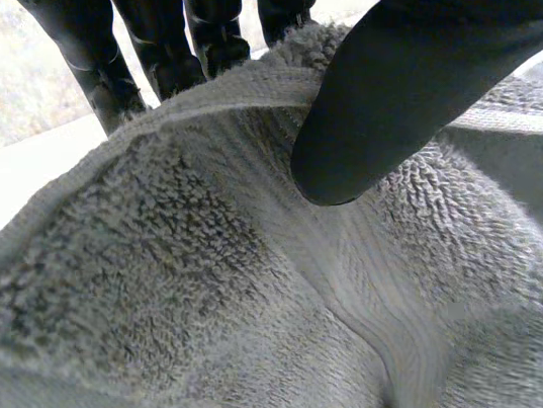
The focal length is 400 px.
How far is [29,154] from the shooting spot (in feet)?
1.97

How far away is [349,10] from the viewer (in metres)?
0.83

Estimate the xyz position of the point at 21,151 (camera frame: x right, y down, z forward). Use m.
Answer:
(-0.391, -0.082, 0.614)

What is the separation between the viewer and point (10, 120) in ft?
2.06

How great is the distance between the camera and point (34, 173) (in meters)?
0.54

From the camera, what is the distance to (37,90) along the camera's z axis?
624mm

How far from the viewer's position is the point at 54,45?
0.61m

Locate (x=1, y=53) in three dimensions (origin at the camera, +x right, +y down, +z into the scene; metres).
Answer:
(-0.402, -0.225, 0.579)

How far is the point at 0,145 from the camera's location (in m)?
0.64

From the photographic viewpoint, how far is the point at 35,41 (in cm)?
59.1

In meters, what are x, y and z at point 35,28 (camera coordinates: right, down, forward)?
(-0.354, -0.264, 0.584)

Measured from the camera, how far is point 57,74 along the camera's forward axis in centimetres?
62.7
